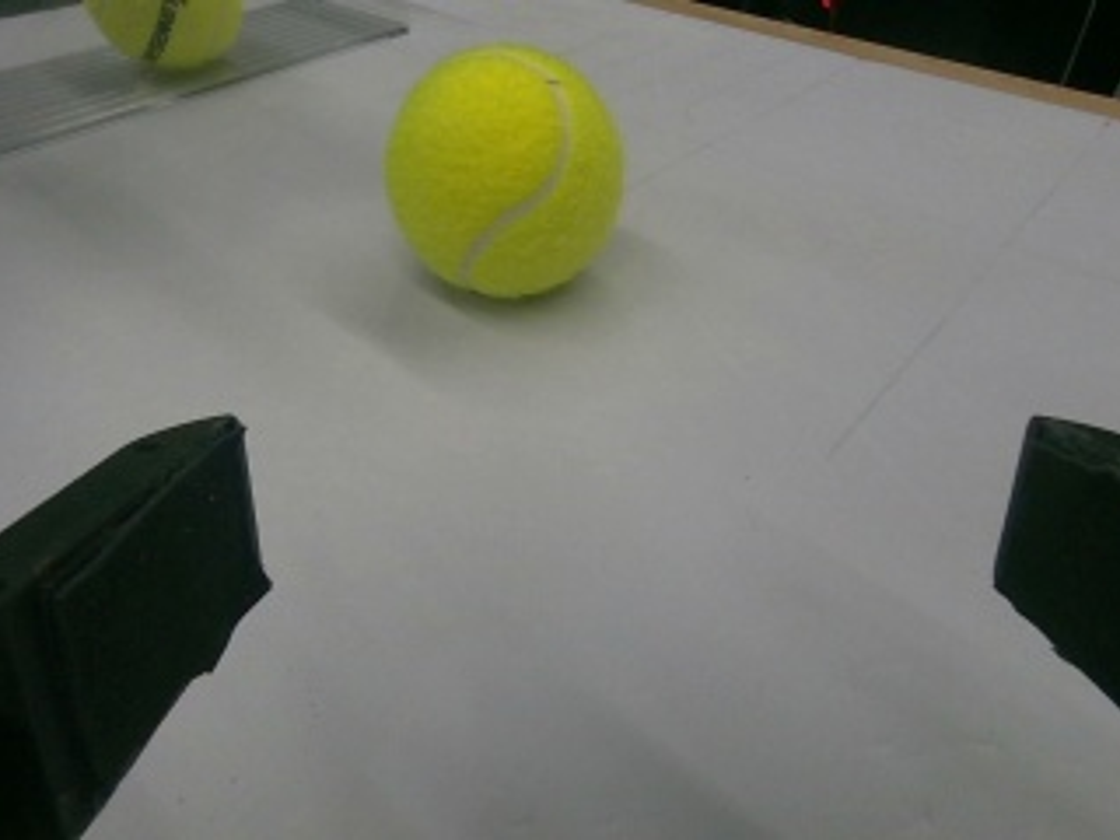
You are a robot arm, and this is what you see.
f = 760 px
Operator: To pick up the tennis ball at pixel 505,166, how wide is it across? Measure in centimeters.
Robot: 6.1 centimeters.
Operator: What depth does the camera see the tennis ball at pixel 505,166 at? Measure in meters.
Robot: 0.185 meters.
